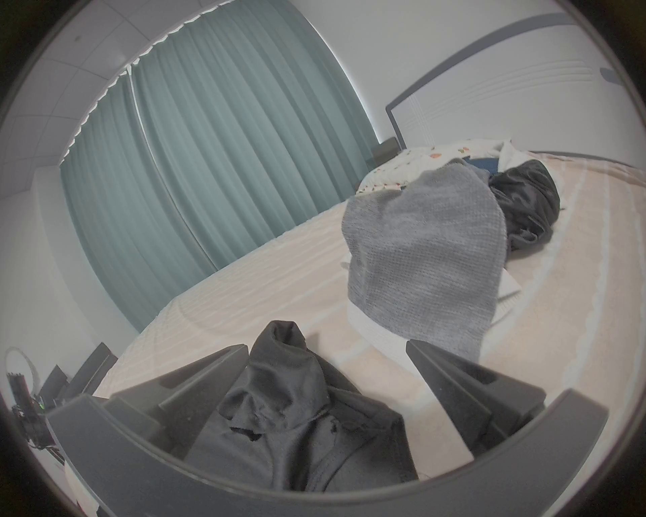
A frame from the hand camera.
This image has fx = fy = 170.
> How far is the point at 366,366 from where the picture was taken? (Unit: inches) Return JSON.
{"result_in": 5.6}
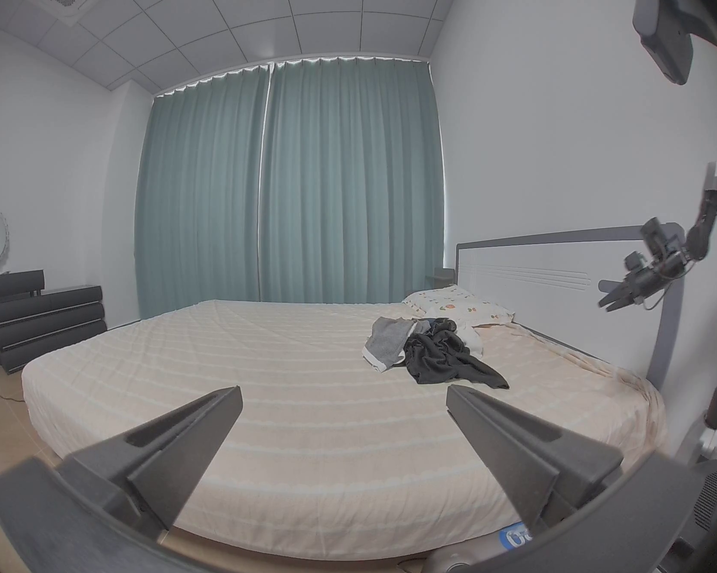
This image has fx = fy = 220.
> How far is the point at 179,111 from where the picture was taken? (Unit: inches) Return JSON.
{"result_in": 64.9}
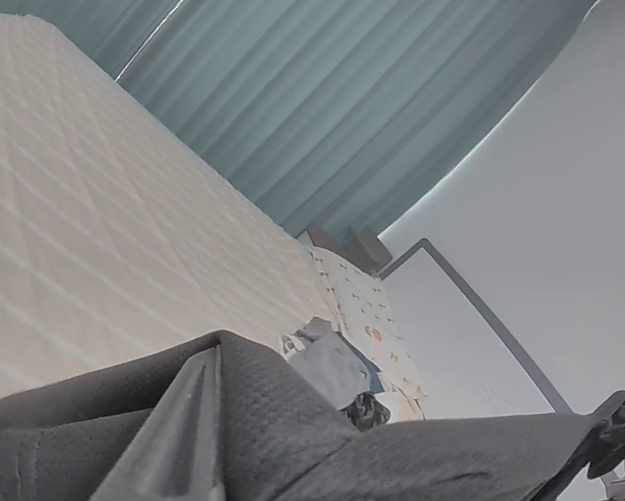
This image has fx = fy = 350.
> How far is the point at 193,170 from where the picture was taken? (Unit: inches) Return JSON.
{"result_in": 47.7}
